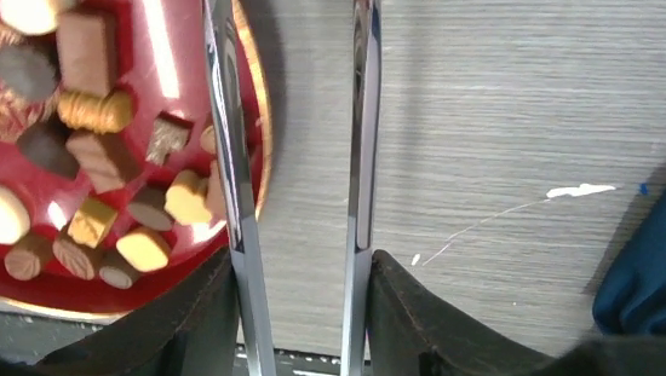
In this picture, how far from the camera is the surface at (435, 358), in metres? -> 0.068 m.
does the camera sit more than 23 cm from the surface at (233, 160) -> No.
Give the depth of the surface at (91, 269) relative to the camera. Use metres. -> 0.313 m.
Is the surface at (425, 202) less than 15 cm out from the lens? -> No.
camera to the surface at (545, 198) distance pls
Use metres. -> 0.257 m.
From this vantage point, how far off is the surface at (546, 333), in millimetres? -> 311 mm.
